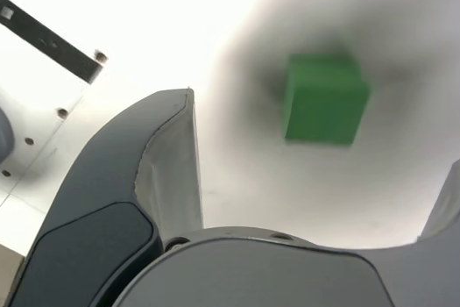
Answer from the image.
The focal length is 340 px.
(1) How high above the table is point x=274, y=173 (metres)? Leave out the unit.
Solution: 0.000
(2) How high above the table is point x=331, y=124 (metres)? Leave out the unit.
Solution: 0.037
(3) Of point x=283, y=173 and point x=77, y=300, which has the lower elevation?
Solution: point x=283, y=173
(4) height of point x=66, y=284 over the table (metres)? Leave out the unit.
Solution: 0.177
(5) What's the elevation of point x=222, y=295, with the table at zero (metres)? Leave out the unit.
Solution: 0.178
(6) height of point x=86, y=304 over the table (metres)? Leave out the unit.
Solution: 0.180
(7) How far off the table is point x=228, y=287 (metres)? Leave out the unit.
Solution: 0.176
